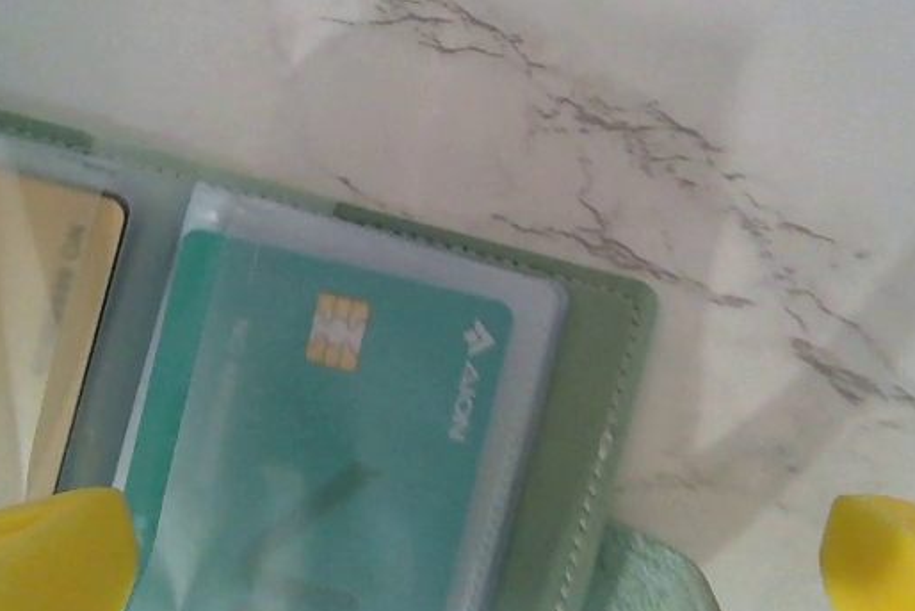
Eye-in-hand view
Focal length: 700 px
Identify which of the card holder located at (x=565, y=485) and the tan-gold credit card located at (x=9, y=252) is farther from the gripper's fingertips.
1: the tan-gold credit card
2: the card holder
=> 1: the tan-gold credit card
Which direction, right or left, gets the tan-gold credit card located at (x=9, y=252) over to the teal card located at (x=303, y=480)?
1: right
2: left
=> 1: right
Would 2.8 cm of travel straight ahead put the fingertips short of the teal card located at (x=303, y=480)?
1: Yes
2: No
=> 2: No
